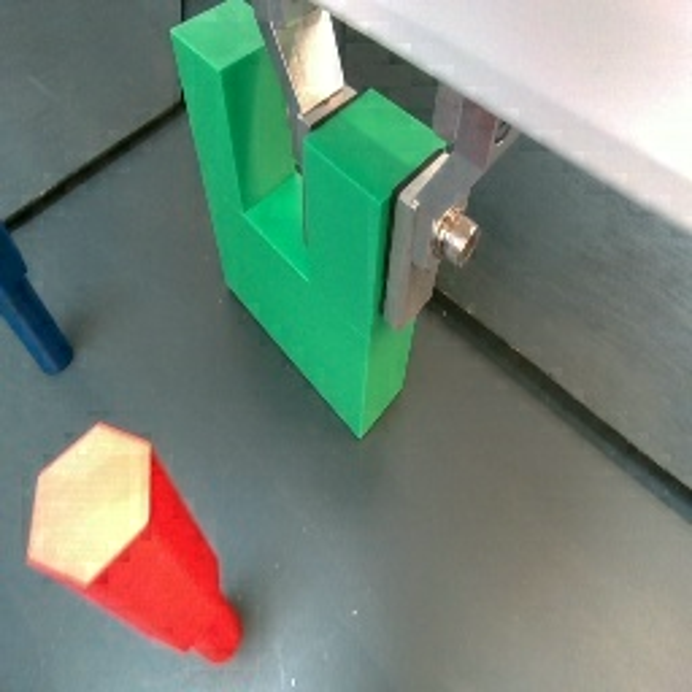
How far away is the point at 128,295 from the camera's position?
230 millimetres

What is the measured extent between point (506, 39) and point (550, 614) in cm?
15.6

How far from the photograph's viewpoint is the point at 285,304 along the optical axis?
190 mm

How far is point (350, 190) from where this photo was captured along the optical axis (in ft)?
0.394

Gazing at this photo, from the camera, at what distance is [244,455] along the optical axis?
189 mm

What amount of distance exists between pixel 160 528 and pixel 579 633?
0.508 ft

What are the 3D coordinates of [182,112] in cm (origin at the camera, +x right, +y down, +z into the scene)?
(-11.4, -13.1, 30.9)

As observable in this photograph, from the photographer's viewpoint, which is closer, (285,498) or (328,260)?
(328,260)

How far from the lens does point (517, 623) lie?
0.157 m

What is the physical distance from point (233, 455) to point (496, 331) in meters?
0.131

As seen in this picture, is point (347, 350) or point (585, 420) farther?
point (585, 420)

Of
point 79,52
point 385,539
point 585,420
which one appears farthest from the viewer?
point 79,52

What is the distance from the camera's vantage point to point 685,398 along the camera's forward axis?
170mm

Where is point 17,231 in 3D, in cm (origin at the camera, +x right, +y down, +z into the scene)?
(-19.4, -5.4, 25.4)

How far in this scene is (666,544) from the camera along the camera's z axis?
0.557ft

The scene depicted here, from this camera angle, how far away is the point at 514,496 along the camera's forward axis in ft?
0.588

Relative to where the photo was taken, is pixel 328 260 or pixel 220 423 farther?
pixel 220 423

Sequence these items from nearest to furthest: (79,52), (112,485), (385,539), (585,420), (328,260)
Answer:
(112,485)
(328,260)
(385,539)
(585,420)
(79,52)

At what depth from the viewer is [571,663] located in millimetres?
151

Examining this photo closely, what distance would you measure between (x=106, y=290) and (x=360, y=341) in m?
0.158

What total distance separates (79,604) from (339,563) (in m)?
0.100

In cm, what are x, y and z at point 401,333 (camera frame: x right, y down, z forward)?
(2.6, -0.5, 17.3)

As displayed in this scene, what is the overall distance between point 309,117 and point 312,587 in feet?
0.418
